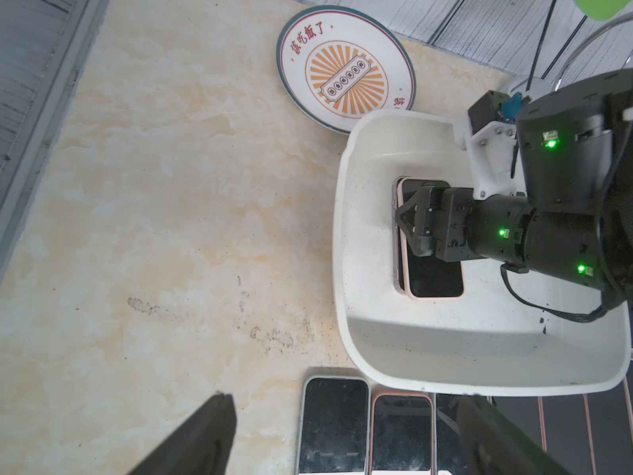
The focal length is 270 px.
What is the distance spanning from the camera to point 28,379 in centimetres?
24.9

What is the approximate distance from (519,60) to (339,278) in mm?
519

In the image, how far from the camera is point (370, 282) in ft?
1.03

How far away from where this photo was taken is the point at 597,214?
13.5 centimetres

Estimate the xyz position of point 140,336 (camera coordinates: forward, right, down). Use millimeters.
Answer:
(270, -169, 91)

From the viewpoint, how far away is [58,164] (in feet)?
0.99

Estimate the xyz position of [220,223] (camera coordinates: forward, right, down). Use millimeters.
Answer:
(312, -106, -13)

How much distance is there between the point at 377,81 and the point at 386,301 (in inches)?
11.75

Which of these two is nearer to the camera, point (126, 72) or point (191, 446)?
point (191, 446)

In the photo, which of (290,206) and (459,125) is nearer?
(459,125)

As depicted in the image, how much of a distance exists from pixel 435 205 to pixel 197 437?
0.786 feet

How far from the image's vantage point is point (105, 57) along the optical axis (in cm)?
34.4

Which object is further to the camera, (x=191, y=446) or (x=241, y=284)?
(x=241, y=284)

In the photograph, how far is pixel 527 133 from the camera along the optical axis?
144 millimetres

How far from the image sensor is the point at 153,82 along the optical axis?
34.5cm

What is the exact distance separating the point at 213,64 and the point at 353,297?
33.0 centimetres

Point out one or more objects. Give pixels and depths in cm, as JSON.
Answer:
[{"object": "pink-cased phone", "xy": [434, 279], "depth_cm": 32.1}]

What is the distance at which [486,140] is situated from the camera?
0.24 meters
